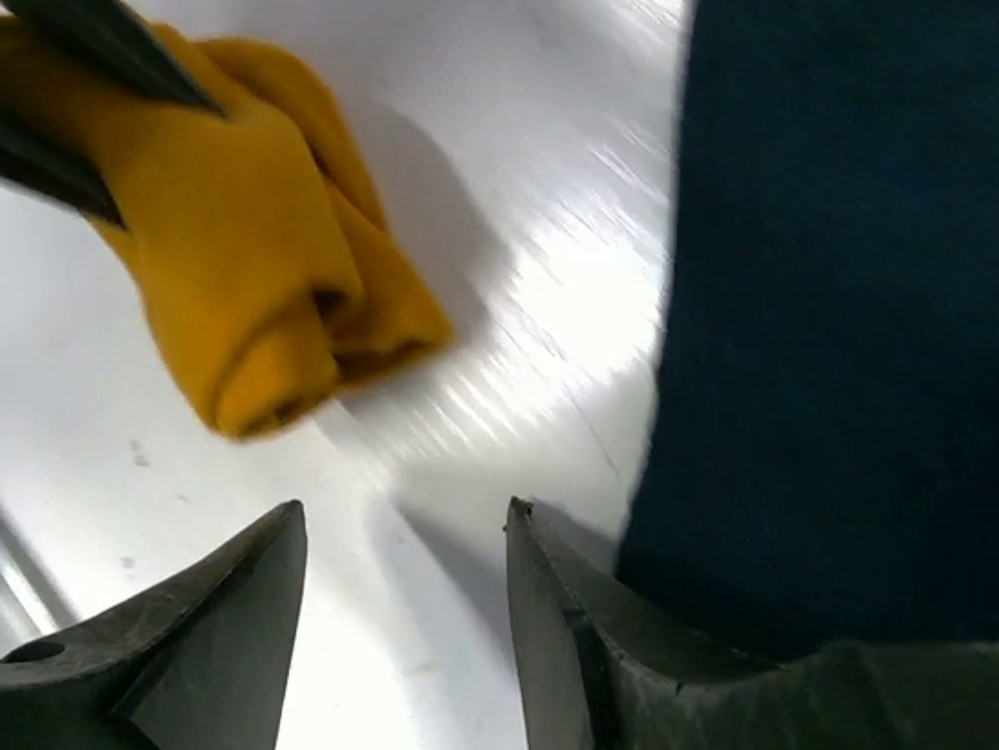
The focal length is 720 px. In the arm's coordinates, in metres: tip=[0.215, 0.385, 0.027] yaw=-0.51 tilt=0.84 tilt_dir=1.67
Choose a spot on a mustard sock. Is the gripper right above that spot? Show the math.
Mustard sock: at (280, 295)
Where the gripper would land: (441, 503)
Offset right in the picture ≈ -0.004 m
Offset up in the picture ≈ 0.047 m
Picture right, in the arm's axes = (cos(yaw), sin(yaw)) = (cos(-0.51), sin(-0.51)) = (0.873, -0.488)
Picture up, in the arm's axes = (-sin(yaw), cos(yaw)) = (0.488, 0.873)
Move = offset right × picture right + offset up × picture up = -0.004 × (0.873, -0.488) + 0.047 × (0.488, 0.873) = (0.019, 0.043) m
Target = tip + move = (0.215, 0.385) + (0.019, 0.043) = (0.234, 0.428) m
Length of the move = √(0.019² + 0.043²) = 0.047 m
Lined up (within 0.02 m)? 0.047 ≥ 0.02, so no
